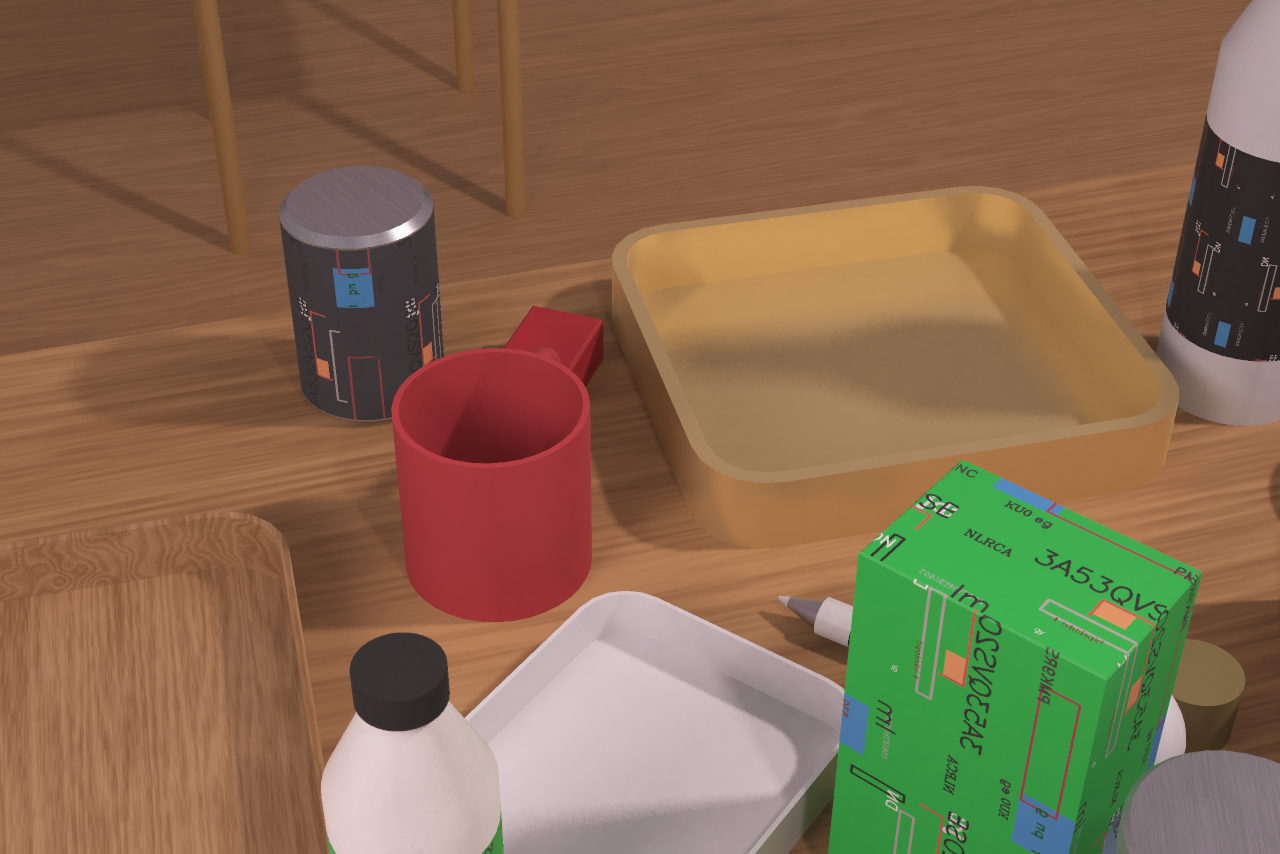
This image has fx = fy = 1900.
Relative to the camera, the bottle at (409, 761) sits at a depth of 0.59 meters.
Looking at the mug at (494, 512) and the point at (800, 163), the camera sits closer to the mug at (494, 512).
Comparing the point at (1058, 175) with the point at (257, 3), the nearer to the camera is the point at (1058, 175).
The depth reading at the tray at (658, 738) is 0.78 meters.
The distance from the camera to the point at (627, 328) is 0.99 meters.
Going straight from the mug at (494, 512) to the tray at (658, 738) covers 0.12 meters.
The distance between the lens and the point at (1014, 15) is 3.16 meters.
